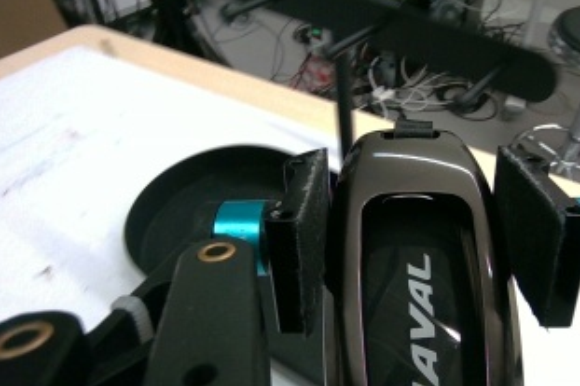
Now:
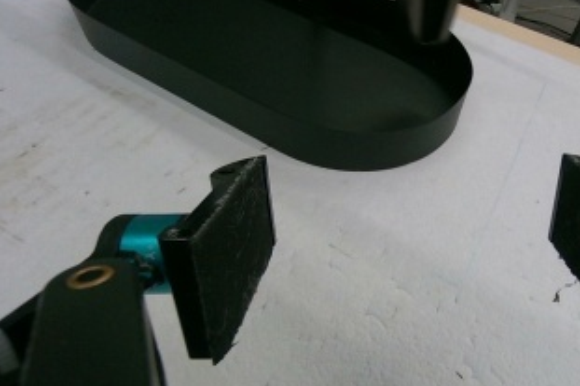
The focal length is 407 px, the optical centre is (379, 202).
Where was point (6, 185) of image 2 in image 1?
out of view
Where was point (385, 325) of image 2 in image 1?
out of view
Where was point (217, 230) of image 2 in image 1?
on the gripper
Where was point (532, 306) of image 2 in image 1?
out of view
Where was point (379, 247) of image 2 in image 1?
out of view
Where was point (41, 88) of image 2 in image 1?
hidden
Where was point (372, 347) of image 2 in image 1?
out of view
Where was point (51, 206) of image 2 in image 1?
out of view
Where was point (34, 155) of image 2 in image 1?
out of view
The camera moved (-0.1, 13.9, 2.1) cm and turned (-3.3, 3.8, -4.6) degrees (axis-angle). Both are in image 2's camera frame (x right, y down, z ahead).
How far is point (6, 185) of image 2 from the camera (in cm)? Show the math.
In image 1: out of view, so can't triangulate
Depth ≈ 20.0 cm
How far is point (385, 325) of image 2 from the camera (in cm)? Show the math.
In image 1: out of view, so can't triangulate
Depth ≈ 18.0 cm
